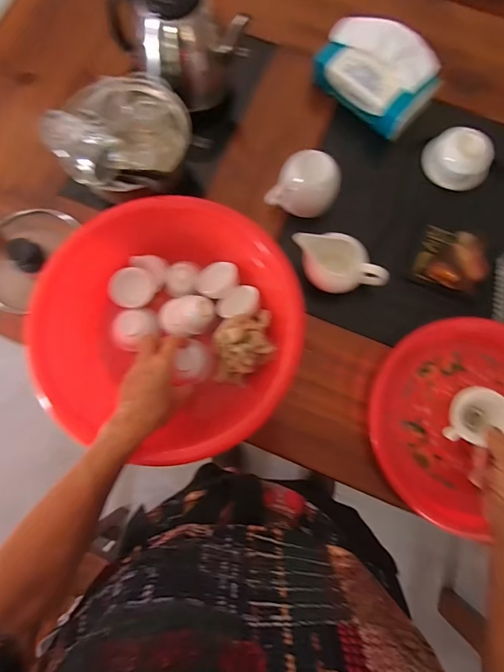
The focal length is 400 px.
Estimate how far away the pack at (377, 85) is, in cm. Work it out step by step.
Opposite edges: (331, 29), (426, 105)
Physical span: about 17.1 cm
Span in the image = sqrt((426 - 331)^2 + (105 - 29)^2) = 122 px
Depth = focal length * physical span / span in the image = 400 * 17.1 / 122 = 56.1 cm
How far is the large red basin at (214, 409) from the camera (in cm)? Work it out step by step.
Opposite edges: (22, 330), (304, 330)
Physical span: about 34.0 cm
Span in the image = 304 - 22 = 282 px
Depth = focal length * physical span / span in the image = 400 * 34.0 / 282 = 48.2 cm
